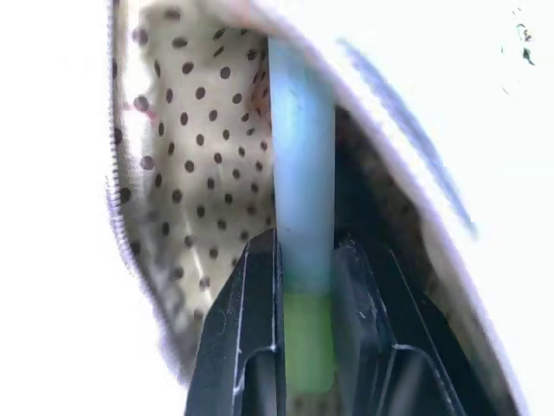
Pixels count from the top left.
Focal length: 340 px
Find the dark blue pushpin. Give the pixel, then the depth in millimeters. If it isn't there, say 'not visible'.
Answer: not visible
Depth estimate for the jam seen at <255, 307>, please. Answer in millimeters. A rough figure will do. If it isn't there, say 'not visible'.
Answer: not visible
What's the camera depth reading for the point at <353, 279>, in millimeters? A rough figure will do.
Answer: 69mm
